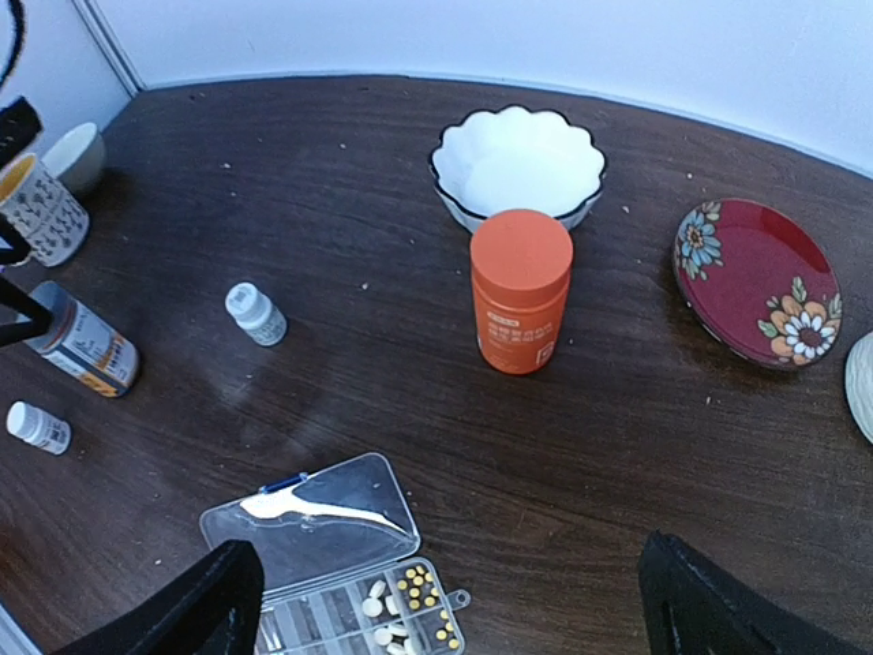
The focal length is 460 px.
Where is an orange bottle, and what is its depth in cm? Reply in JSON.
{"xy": [520, 249], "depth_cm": 22.4}
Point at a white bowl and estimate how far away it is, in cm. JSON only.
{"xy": [513, 157], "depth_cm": 39.0}
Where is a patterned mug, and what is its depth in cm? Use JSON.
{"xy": [49, 228], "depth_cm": 38.5}
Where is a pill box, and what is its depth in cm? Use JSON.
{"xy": [332, 531], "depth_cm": 25.5}
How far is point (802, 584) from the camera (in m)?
0.21
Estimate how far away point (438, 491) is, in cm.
27.6
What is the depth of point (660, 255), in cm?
33.8
